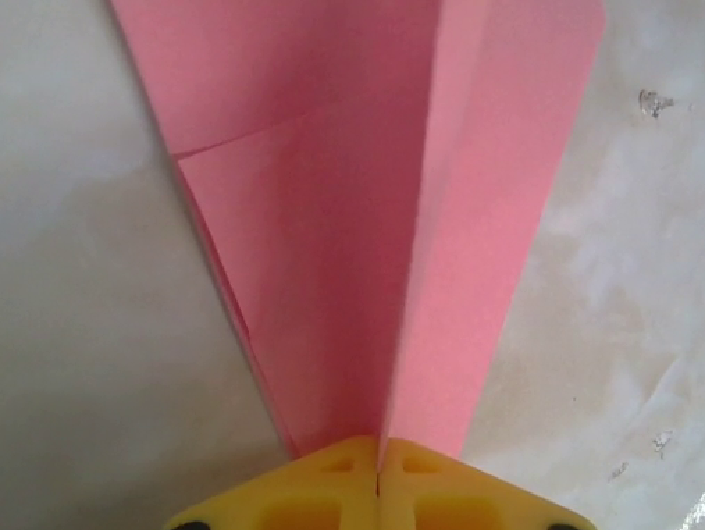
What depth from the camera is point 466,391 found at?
0.105 m

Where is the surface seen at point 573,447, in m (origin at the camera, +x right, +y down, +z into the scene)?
(0.049, 0.040, 0.118)

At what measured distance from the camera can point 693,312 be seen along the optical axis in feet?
0.438

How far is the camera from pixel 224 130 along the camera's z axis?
0.268ft

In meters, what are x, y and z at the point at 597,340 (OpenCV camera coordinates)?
(0.055, 0.017, 0.119)

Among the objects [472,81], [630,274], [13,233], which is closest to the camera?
[13,233]

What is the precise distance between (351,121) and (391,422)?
0.172 feet

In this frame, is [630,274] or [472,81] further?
[630,274]

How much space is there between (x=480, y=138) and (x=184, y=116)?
54 mm

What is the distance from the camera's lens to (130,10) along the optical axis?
0.075m

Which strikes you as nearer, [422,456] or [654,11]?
[422,456]

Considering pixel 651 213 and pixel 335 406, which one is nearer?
pixel 335 406

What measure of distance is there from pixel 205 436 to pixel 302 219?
3.6 centimetres

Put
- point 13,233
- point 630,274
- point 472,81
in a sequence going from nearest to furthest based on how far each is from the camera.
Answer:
point 13,233, point 472,81, point 630,274

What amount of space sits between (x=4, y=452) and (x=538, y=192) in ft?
0.326

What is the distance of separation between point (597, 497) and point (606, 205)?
2.63 inches

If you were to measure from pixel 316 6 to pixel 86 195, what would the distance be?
0.045 m

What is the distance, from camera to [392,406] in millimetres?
97

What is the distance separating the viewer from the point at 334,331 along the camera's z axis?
0.297ft

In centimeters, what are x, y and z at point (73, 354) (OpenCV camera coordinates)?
(-3.8, 1.2, 7.5)

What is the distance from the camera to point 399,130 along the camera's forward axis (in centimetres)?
9.4

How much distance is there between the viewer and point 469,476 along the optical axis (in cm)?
7.5

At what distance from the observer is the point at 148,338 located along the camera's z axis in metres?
0.079
